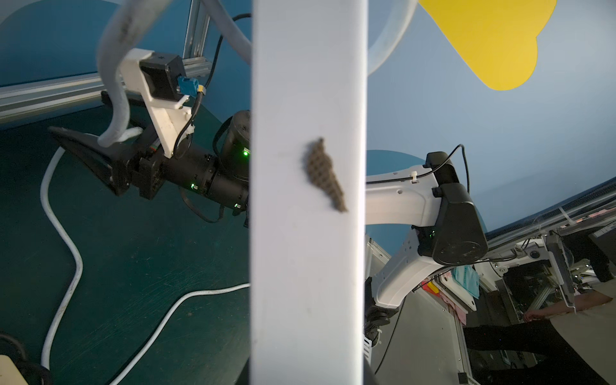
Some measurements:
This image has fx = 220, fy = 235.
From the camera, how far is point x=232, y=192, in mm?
274 mm

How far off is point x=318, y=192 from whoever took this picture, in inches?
2.0 in

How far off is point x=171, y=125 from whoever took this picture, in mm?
220 mm

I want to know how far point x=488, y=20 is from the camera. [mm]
419 mm

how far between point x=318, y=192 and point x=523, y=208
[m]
0.809 m

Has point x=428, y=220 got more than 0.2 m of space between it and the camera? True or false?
true

